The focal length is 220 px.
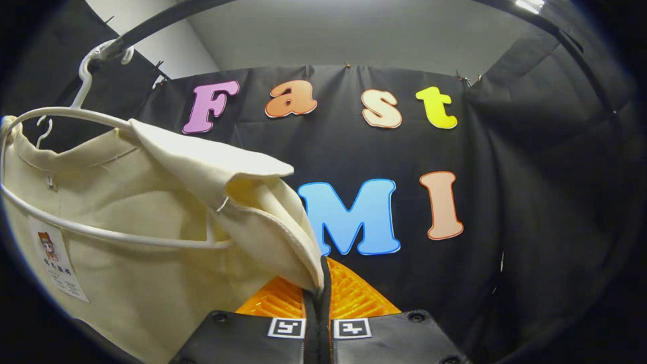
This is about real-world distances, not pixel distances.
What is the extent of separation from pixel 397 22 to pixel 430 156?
175.2 centimetres

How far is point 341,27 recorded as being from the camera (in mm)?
1582

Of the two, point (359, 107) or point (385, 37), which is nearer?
point (359, 107)

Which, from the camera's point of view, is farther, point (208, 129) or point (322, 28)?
point (322, 28)

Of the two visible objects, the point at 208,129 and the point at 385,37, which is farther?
the point at 385,37

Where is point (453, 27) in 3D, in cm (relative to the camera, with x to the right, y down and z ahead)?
(134.8, -171.9, 131.3)

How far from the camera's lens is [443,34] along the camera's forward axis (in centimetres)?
144.6

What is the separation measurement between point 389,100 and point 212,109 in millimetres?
840

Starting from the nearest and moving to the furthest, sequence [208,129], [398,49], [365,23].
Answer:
[208,129] < [365,23] < [398,49]

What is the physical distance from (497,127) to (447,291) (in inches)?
33.09

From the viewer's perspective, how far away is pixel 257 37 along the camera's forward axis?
5.498 ft

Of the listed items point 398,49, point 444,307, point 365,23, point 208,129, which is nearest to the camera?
point 444,307

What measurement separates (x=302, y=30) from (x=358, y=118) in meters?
1.614

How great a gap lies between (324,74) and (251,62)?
1.712 meters

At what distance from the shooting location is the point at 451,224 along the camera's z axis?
0.701 m

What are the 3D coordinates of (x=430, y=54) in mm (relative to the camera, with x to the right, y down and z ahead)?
(1219, -1581, 1773)

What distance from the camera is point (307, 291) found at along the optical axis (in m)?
0.102

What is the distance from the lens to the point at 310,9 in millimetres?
1344

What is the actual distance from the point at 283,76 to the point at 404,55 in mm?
1724

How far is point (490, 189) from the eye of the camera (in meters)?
0.701

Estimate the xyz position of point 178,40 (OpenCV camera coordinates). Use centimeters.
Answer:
(-139.3, -150.0, 125.9)

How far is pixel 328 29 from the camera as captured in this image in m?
1.606

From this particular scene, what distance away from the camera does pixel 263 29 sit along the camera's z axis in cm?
157.4
